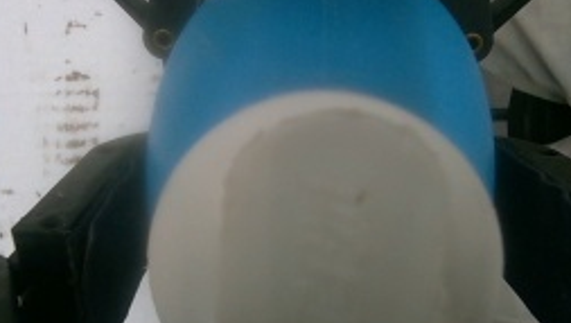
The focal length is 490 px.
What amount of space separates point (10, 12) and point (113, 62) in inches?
3.11

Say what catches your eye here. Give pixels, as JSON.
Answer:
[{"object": "white cap", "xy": [323, 251]}]

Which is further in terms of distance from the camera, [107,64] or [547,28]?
[547,28]

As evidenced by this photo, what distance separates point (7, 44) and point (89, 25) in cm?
5.9

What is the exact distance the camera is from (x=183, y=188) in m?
0.074

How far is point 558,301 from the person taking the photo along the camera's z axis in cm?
8.0

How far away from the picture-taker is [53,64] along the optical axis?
32.2 cm

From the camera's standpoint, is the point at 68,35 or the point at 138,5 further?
the point at 68,35

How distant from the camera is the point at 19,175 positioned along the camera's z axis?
1.091 feet

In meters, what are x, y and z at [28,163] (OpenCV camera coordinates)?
(-0.178, 0.001, 0.331)

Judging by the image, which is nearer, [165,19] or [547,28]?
[165,19]

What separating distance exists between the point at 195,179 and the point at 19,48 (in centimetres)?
30.9

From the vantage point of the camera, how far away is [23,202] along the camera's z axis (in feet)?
1.098

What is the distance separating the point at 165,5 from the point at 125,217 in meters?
0.051

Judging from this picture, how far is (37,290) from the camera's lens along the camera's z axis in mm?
69

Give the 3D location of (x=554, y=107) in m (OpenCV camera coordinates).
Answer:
(0.290, -0.059, 0.535)

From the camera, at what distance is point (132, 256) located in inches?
3.51

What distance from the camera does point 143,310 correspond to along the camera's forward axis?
0.339 meters
